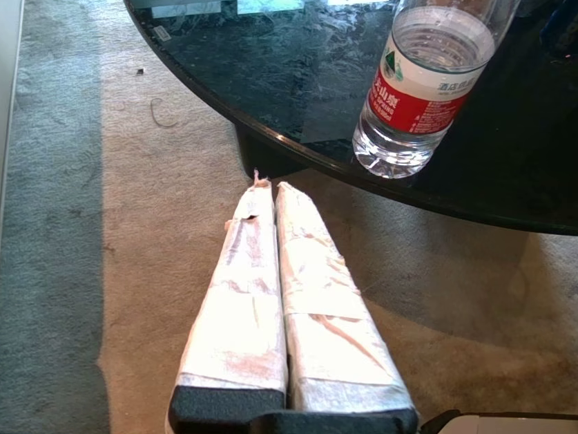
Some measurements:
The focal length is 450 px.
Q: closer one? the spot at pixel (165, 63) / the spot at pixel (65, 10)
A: the spot at pixel (165, 63)
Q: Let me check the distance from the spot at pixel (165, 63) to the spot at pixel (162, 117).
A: approximately 20.9 inches
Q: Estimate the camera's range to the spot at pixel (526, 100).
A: approximately 18.4 inches
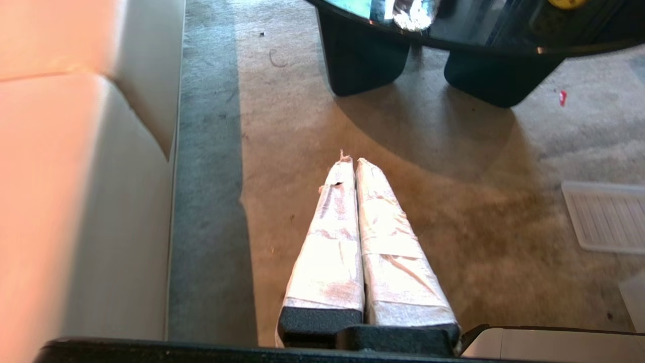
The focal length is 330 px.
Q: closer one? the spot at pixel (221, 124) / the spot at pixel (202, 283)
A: the spot at pixel (202, 283)
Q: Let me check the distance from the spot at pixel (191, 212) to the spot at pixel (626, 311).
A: approximately 40.3 inches
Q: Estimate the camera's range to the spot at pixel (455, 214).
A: approximately 32.5 inches
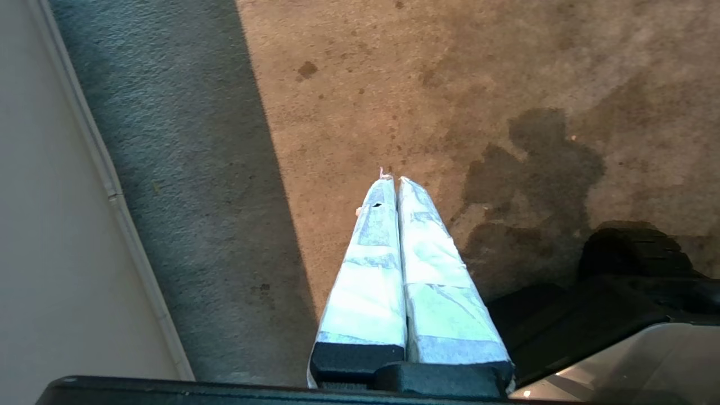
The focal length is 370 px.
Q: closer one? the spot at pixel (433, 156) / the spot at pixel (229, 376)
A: the spot at pixel (433, 156)
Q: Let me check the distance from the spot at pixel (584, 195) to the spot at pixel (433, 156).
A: approximately 8.7 inches
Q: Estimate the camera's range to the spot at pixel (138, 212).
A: approximately 21.5 inches
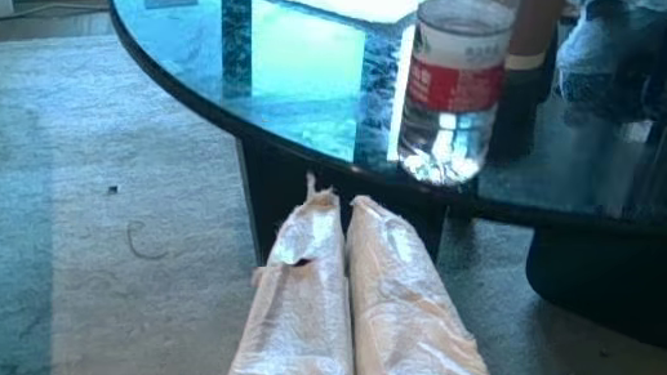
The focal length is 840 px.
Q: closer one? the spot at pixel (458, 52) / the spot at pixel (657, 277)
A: the spot at pixel (458, 52)
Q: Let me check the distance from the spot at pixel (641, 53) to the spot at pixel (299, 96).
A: approximately 13.5 inches
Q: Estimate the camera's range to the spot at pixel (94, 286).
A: approximately 44.9 inches
